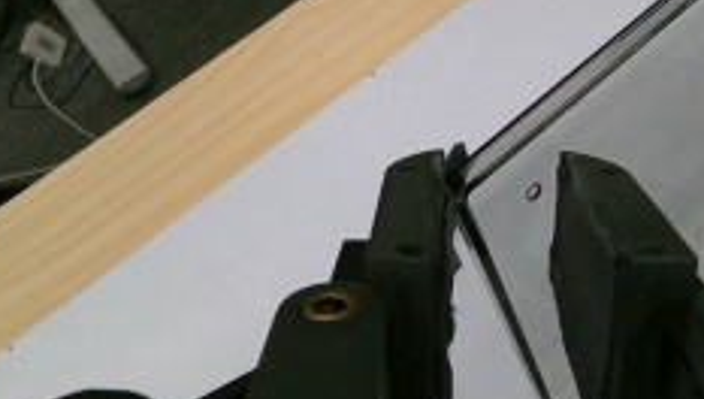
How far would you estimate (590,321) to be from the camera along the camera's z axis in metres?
0.079

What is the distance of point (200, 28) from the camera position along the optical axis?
144.4 cm

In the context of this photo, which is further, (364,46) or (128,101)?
(128,101)

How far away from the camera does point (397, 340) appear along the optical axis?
0.078m

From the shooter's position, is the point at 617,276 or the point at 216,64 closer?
the point at 617,276

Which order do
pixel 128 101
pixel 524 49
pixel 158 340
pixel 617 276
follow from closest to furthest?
1. pixel 617 276
2. pixel 158 340
3. pixel 524 49
4. pixel 128 101

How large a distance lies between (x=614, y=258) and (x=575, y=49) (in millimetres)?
259

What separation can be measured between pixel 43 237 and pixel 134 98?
3.486 feet

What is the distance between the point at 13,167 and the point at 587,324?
141.9 cm

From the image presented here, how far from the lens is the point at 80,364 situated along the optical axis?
0.939ft

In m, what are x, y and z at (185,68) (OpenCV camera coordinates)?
(-0.325, -0.264, 1.387)

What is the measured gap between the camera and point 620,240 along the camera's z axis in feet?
0.238

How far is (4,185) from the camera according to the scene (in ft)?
4.309

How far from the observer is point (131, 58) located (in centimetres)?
138.1

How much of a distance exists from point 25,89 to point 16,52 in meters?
0.121

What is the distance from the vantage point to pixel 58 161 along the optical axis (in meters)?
1.320

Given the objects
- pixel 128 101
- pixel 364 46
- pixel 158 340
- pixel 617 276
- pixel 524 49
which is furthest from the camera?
pixel 128 101

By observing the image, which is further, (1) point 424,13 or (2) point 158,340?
(1) point 424,13

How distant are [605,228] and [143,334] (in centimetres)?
24.4

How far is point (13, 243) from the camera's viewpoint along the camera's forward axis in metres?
0.360

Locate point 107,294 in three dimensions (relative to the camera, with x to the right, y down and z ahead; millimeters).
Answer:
(-103, 41, 301)

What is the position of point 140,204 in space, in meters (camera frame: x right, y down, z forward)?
(-0.105, 0.002, 0.352)

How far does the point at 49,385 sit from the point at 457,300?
0.168m
